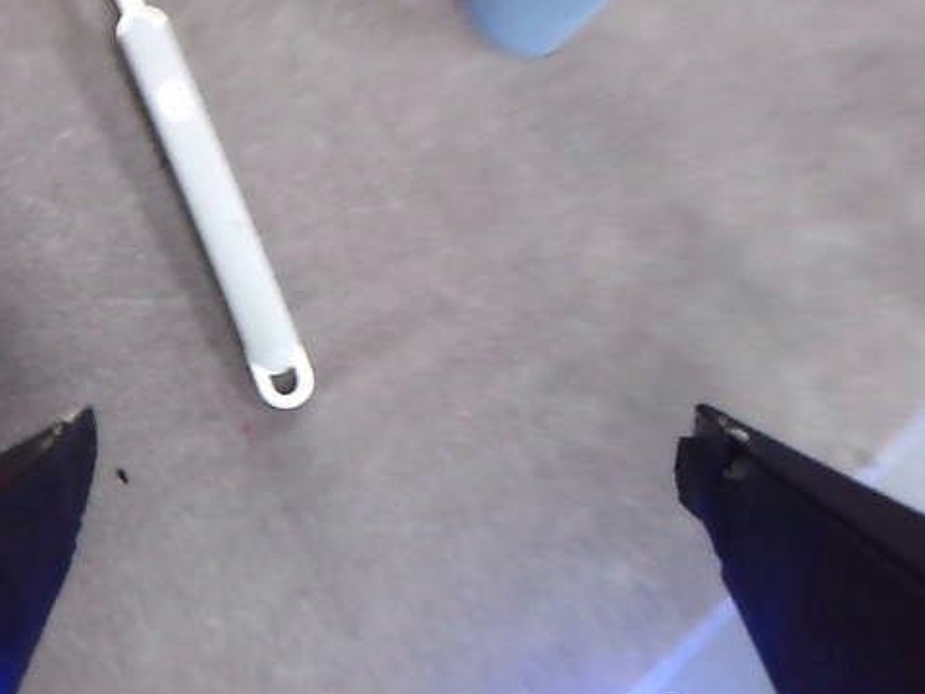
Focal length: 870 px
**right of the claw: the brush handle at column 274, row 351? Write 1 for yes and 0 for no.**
0

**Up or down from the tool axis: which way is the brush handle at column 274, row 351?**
Move the gripper down.

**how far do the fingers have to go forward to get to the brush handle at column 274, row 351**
I'd say 6.5in.

